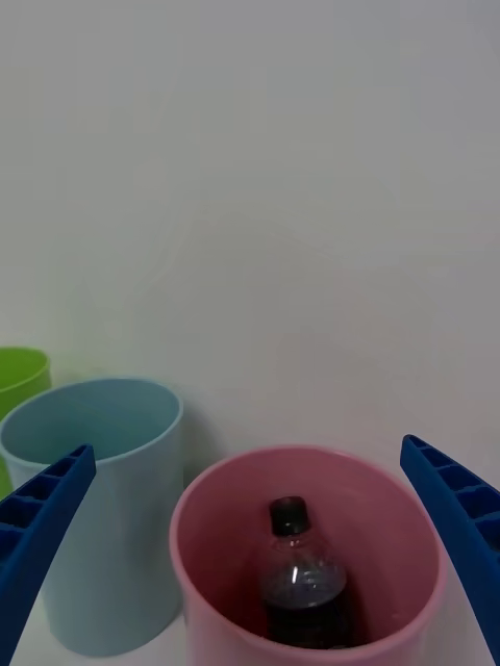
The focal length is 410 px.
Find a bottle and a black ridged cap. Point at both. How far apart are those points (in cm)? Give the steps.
Bottle: at (302, 590), depth ≈ 29.9 cm
Black ridged cap: at (285, 516), depth ≈ 32.6 cm
Difference across the image ≈ 4.5 cm
Depth difference = 32.6 - 29.9 = 2.7 cm
Straight-line distance = sqrt(difference across the image^2 + depth difference^2) = sqrt(4.5^2 + 2.7^2) = 5.2 cm
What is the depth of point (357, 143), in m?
0.28
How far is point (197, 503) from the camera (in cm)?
29.3
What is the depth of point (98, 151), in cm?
42.1
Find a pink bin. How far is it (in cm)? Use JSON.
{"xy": [398, 567], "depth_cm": 27.7}
